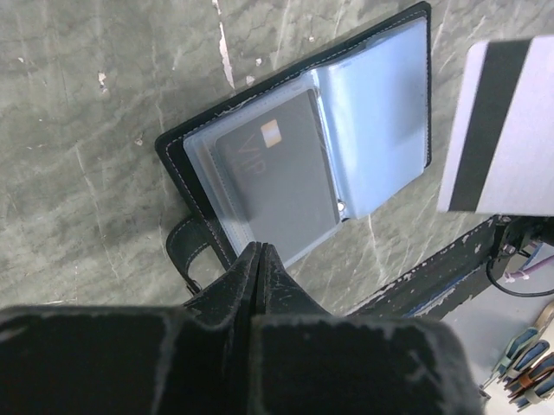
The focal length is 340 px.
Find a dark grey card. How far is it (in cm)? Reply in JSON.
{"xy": [272, 157], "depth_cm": 16.0}
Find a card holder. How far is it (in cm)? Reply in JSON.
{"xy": [300, 155], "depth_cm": 16.8}
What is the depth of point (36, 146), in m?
0.118
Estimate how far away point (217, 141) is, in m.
0.142
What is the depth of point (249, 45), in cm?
14.2
